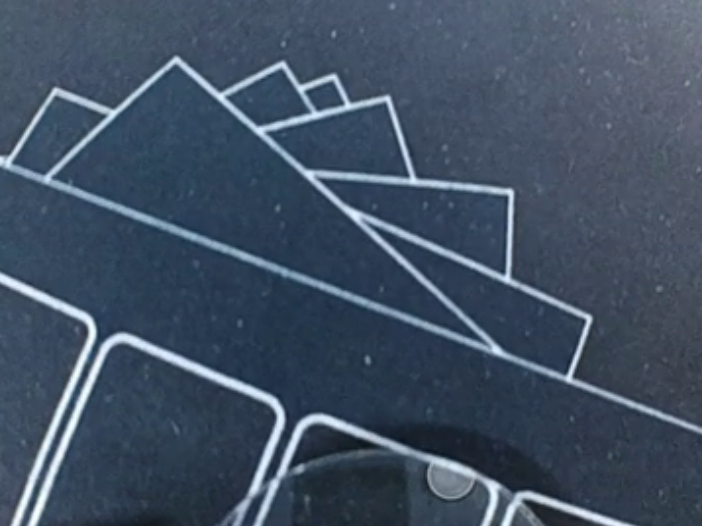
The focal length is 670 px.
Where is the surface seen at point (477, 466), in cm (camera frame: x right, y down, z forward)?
(2.0, 3.2, 10.1)

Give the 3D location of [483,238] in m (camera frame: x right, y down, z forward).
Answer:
(0.023, -0.004, 0.113)

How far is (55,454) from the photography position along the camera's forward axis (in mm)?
101

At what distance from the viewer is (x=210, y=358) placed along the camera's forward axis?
0.349ft

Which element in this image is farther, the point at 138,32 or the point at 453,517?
the point at 138,32

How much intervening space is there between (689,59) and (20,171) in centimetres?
13.9

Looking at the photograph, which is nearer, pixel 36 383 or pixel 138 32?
pixel 36 383

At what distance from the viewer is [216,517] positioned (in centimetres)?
9.8

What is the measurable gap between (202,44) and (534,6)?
2.70 inches

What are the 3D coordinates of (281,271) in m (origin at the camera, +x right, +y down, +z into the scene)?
(-0.012, 0.001, 0.111)

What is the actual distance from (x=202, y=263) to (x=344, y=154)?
0.03 m

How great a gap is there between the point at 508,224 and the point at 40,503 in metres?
0.09

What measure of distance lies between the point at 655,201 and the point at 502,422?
51mm

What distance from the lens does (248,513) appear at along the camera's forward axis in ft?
0.32

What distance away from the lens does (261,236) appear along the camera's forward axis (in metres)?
0.11

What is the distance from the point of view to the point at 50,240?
0.370ft

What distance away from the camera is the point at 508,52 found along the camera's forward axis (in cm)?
12.6

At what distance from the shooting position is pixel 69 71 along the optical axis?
12.4 centimetres

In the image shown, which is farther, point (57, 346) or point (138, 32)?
point (138, 32)

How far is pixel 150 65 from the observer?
0.408ft
